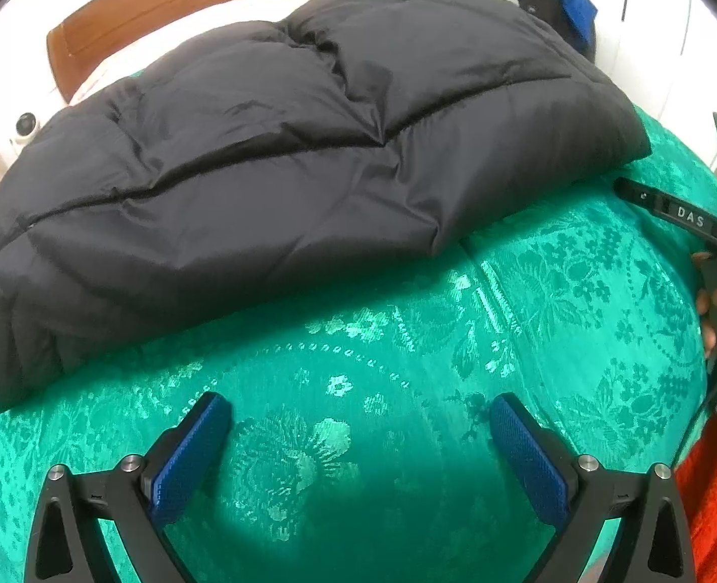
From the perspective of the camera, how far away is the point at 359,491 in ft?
0.313

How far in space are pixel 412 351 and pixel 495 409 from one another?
4.1 cm

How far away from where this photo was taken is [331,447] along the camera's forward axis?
0.105m

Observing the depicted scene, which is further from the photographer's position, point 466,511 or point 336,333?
point 336,333

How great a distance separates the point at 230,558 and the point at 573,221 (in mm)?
245

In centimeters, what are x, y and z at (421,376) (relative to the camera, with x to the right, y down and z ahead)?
(2.5, 3.3, 11.7)

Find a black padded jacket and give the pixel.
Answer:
(280, 176)

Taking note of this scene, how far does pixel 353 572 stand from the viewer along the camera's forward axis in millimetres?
77

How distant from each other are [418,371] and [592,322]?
0.095 meters

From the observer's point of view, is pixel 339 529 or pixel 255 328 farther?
pixel 255 328

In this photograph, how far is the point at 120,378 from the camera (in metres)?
0.119

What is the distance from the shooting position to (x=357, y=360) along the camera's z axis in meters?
0.123

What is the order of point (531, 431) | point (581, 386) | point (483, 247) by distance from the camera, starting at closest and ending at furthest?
point (531, 431) < point (581, 386) < point (483, 247)

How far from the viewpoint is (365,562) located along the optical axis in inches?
3.14

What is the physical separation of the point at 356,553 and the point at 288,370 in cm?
7.8

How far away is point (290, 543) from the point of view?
0.084m

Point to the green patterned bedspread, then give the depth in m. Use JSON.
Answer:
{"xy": [537, 297], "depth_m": 0.132}

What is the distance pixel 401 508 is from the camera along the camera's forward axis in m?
0.091

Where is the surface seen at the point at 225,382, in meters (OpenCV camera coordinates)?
(-0.056, 0.038, 0.119)
